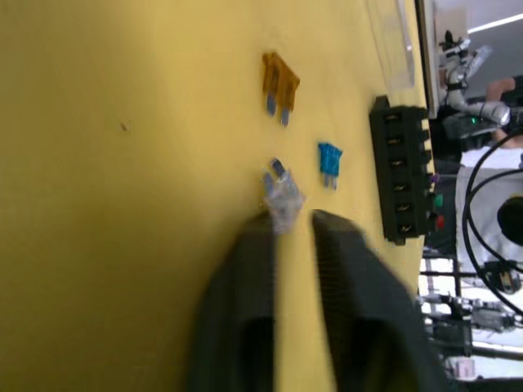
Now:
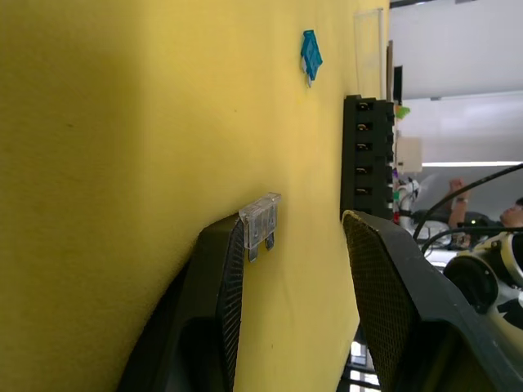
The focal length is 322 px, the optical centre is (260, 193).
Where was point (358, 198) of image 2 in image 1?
[399, 215]
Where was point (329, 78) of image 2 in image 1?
[350, 123]
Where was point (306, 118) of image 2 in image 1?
[336, 213]
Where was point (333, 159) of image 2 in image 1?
[368, 197]
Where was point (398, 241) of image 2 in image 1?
on the gripper
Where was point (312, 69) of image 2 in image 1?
[333, 169]
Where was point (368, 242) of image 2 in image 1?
on the gripper
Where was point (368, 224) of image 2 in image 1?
on the gripper
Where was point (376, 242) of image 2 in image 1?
on the gripper
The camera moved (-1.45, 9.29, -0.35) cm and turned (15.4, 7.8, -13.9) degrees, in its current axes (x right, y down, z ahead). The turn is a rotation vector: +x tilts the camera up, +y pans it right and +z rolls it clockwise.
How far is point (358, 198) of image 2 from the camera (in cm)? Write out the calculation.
Same point in image 1: (399, 215)
Lens distortion: small
Corrected for the turn = (399, 215) rotated by (-15.4, -7.8, 13.9) degrees = (337, 331)
Disparity in y = 331 − 198 = 133 px
Pixels from centre = 331 − 193 = 138 px
Depth = (focal length × move down − pixels from centre × move ahead) / disparity = (322 × 9.29 − 138 × (-0.35)) / 133 = (2991.38 − (-48.3)) / 133 = 3039.68 / 133 = 22.9 cm
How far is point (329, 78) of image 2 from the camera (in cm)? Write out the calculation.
Same point in image 1: (350, 123)
Lens distortion: small
Corrected for the turn = (350, 123) rotated by (-15.4, -7.8, 13.9) degrees = (307, 228)
Disparity in y = 228 − 78 = 150 px
Pixels from centre = 228 − 193 = 35 px
Depth = (focal length × move down − pixels from centre × move ahead) / disparity = (322 × 9.29 − 35 × (-0.35)) / 150 = (2991.38 − (-12.25)) / 150 = 3003.63 / 150 = 20.0 cm
